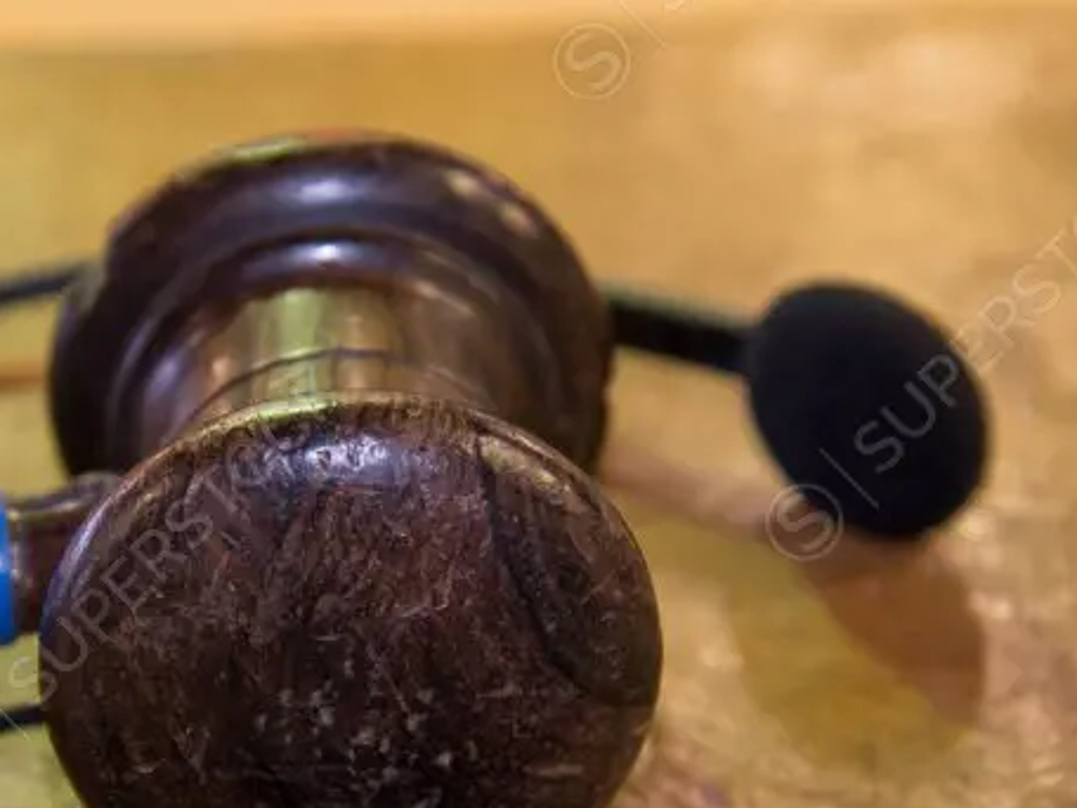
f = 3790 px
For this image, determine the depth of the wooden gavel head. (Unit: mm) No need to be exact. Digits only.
398
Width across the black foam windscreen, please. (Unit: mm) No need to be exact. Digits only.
28
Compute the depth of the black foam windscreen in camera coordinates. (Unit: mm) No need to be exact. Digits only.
497
